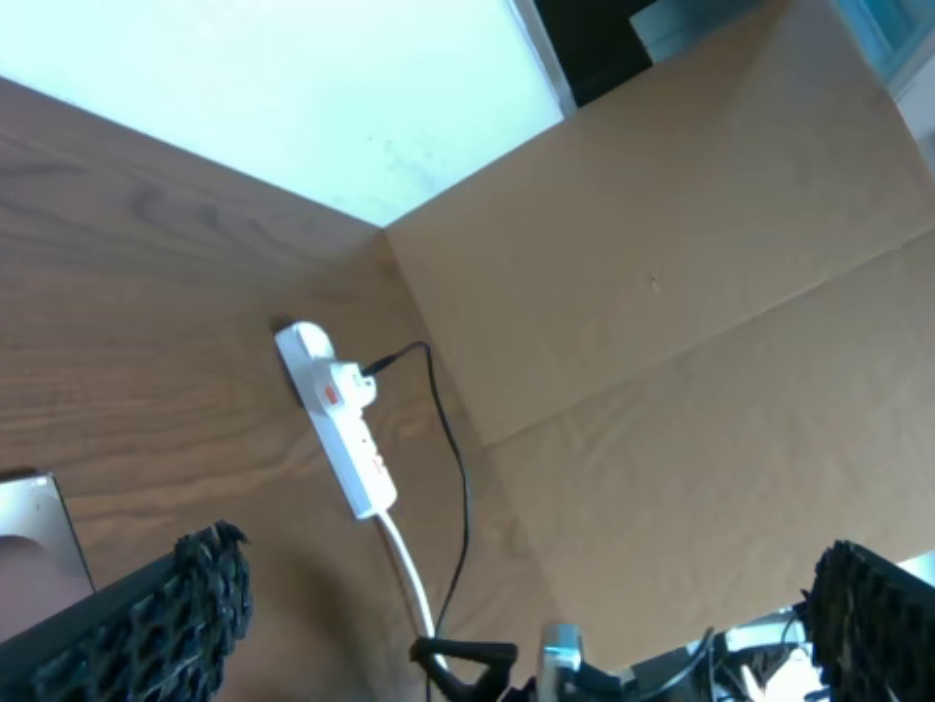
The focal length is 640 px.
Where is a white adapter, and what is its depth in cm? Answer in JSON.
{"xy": [336, 389], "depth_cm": 60.9}
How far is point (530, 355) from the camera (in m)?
1.025
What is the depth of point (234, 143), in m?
0.680
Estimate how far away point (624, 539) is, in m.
0.995
